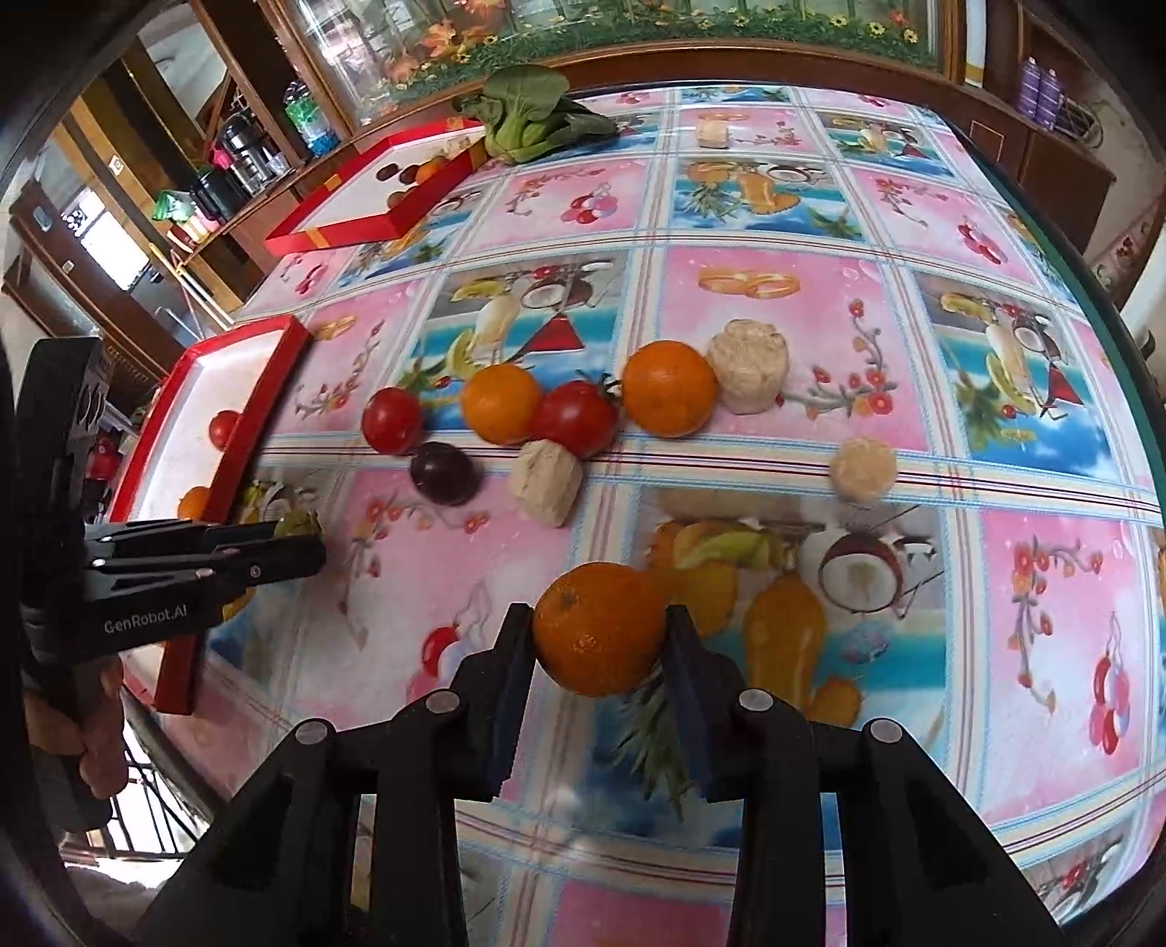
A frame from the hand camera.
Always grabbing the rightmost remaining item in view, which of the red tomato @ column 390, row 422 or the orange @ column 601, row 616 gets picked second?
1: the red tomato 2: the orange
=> 1: the red tomato
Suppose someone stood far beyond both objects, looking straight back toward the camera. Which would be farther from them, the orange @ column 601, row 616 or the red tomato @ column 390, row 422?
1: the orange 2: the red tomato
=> 1: the orange
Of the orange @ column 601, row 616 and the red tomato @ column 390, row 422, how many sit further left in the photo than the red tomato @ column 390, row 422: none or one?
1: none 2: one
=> 1: none
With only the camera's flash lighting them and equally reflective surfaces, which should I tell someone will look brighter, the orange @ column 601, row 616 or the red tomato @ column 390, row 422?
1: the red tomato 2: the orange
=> 2: the orange
